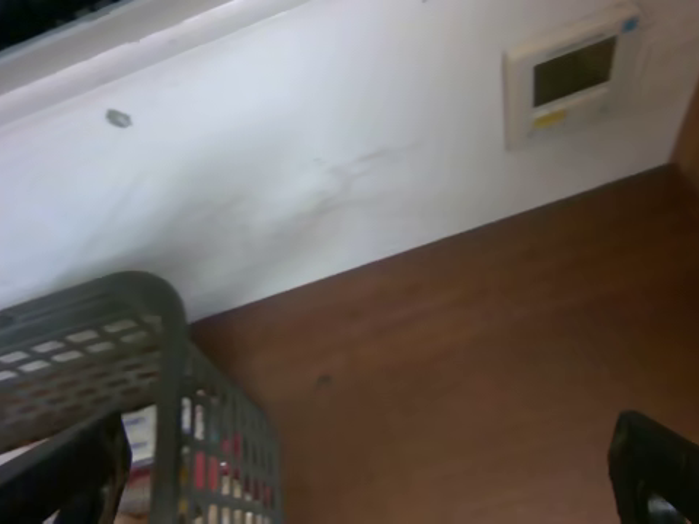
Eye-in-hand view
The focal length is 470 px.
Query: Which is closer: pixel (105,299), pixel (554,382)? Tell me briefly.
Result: Looking at pixel (105,299) and pixel (554,382), what sits nearer the lens is pixel (105,299).
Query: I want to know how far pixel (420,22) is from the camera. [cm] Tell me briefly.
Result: The camera is separated from pixel (420,22) by 38.5 centimeters.
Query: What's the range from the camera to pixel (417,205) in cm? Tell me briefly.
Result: In camera coordinates, pixel (417,205) has a depth of 58.0 centimeters.
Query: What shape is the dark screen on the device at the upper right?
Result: The screen is rectangular.
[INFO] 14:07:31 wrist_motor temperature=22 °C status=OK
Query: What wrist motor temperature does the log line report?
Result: The log line reports a wrist motor temperature of 22 °C.
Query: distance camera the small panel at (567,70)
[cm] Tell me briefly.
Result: The small panel at (567,70) is at a depth of 43.8 centimeters.
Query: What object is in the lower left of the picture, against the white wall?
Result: A plastic basket
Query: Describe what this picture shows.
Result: A brown wooden surface meets a white wall with a small device with a dark screen on it, while a grey plastic basket holding some items sits at the left and black gripper fingers show at the bottom edges.
